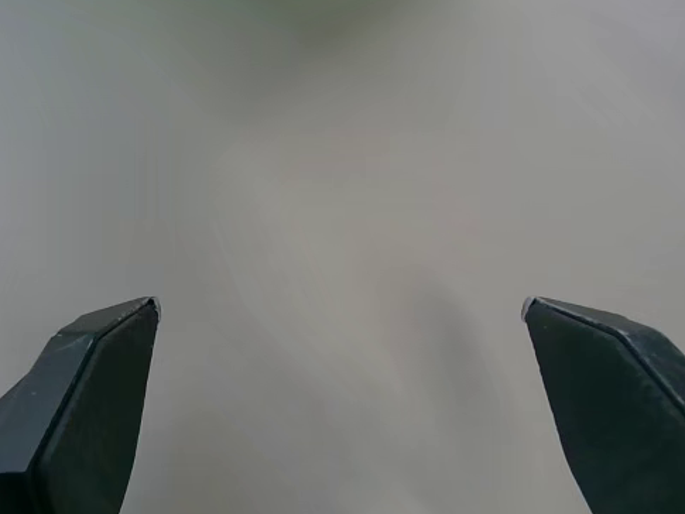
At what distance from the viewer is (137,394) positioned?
8.6 cm

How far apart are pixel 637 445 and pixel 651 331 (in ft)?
0.054

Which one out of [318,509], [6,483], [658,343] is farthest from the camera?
[318,509]

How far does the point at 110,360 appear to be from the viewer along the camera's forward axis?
0.074 m

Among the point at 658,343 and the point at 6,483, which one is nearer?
the point at 6,483

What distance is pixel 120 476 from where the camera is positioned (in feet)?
0.250

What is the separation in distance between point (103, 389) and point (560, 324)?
0.071 metres

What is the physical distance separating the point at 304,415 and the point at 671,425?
0.222ft

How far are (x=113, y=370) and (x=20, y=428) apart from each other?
0.018 meters

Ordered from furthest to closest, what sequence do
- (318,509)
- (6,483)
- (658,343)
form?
(318,509)
(658,343)
(6,483)

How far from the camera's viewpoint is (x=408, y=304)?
0.443ft

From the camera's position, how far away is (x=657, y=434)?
0.229 ft

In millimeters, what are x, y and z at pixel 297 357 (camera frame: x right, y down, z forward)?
(-10, 22, 122)

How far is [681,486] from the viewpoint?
0.066m

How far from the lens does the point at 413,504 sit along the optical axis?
10.9 centimetres

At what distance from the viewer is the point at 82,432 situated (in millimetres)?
64

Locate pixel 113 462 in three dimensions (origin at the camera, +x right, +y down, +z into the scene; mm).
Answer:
(-32, 28, 73)

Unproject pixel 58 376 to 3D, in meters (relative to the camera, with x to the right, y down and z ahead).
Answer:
(-0.035, 0.015, 0.066)

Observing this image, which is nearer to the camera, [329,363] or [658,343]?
[658,343]

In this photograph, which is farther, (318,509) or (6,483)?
(318,509)

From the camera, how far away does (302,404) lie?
0.381 feet

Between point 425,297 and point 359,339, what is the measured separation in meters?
0.020
